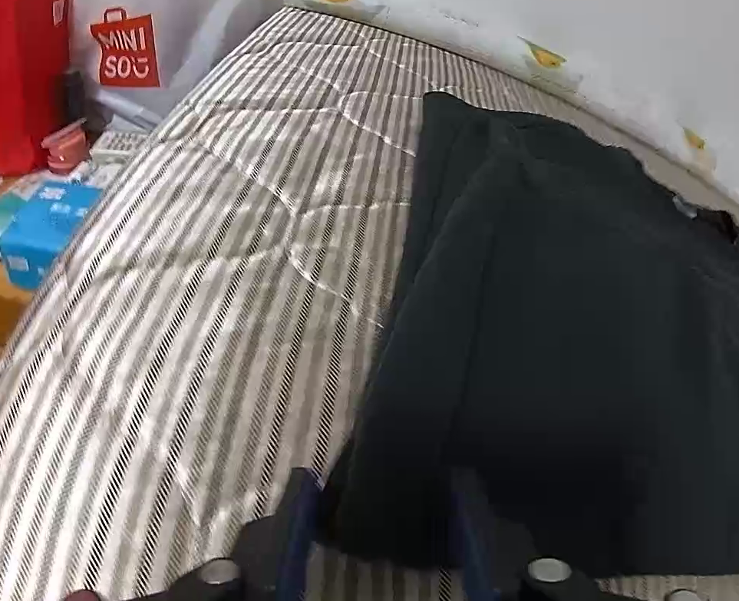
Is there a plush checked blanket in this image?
nope
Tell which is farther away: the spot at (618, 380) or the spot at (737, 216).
the spot at (737, 216)
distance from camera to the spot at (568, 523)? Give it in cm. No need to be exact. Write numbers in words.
fourteen centimetres
